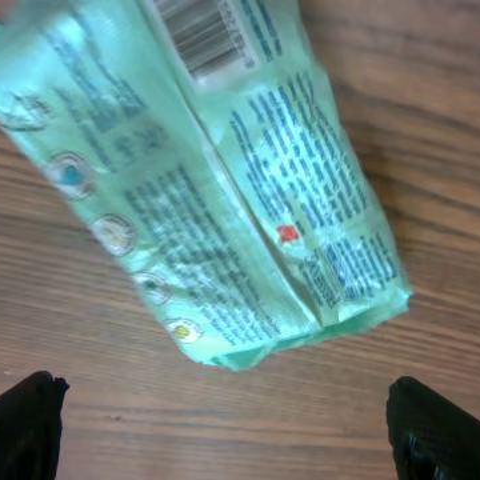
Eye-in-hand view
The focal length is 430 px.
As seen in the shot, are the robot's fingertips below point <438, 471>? no
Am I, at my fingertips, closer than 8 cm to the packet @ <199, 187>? yes
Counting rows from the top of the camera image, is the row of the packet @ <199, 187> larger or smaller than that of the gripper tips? smaller
